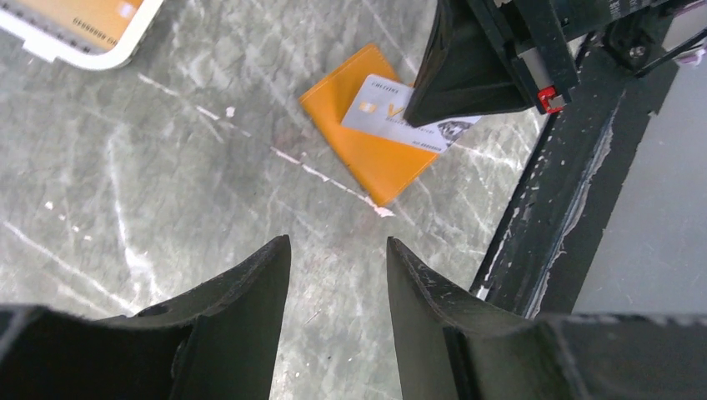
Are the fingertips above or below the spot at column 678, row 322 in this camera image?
The fingertips appear above the spot at column 678, row 322 in the camera image.
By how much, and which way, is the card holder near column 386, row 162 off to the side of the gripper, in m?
My estimate is 0.031 m right.
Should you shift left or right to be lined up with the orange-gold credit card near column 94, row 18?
I'd say left.
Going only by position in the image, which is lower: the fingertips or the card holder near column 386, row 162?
In the image, the fingertips appear lower than the card holder near column 386, row 162.
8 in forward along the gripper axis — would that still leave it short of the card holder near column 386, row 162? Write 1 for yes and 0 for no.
0
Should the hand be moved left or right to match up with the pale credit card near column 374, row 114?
Looks like right.
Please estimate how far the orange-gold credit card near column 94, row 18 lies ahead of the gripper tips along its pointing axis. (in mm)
138 mm forward.
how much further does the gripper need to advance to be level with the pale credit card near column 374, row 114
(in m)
That'd be 0.126 m.
